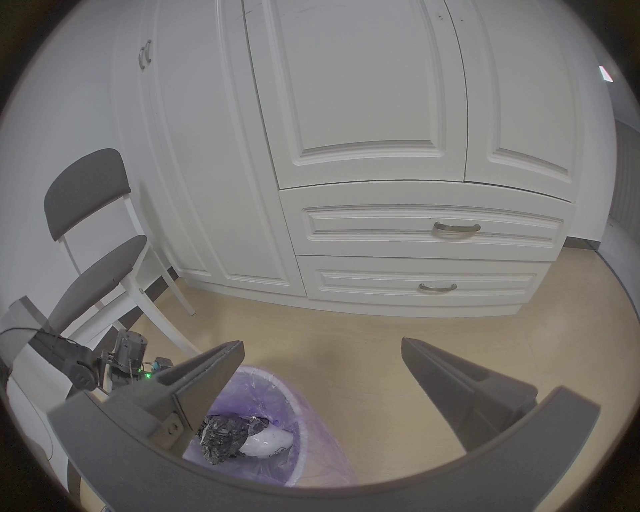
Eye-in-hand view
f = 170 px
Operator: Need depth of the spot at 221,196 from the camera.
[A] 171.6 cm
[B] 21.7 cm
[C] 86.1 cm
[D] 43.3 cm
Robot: D
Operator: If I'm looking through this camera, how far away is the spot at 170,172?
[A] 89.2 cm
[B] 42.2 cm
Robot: B
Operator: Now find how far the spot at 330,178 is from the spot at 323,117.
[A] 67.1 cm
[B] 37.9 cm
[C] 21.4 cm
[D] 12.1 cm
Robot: D
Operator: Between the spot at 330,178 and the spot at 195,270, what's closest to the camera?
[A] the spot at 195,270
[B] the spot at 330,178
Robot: B
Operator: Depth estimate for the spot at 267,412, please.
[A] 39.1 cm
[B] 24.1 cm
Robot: B
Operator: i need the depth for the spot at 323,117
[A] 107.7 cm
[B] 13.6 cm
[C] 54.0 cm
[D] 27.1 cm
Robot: D
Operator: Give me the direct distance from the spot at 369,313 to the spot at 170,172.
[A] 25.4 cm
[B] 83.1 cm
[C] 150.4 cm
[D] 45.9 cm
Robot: B
